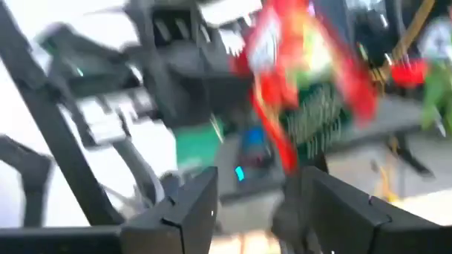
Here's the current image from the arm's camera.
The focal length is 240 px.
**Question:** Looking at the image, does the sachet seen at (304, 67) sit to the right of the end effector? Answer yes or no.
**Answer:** yes

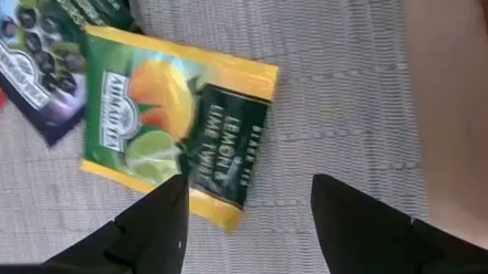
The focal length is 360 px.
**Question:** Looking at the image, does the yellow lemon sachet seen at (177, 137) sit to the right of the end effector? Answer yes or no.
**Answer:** no

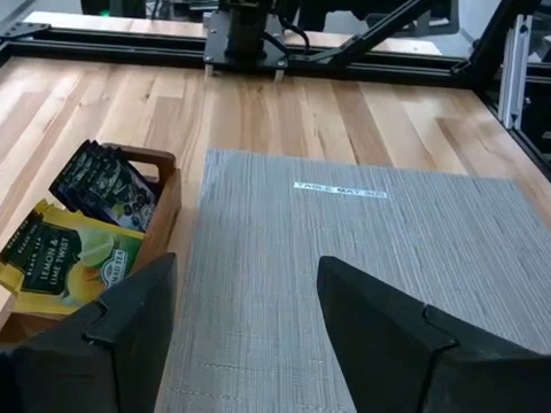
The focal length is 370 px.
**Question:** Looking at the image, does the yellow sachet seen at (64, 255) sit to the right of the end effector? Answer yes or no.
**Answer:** no

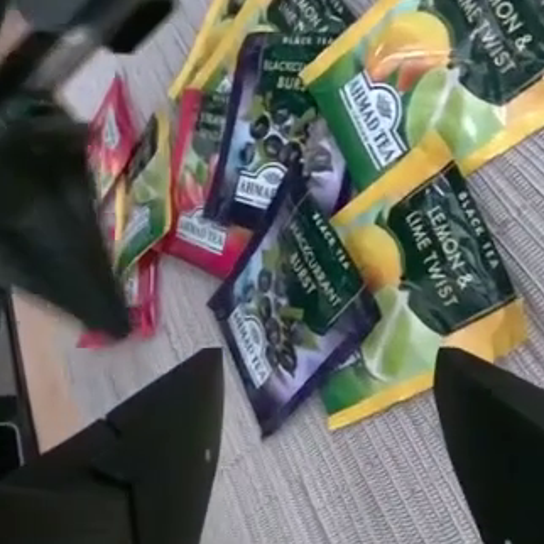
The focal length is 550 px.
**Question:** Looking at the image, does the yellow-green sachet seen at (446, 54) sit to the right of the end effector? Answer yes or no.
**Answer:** yes

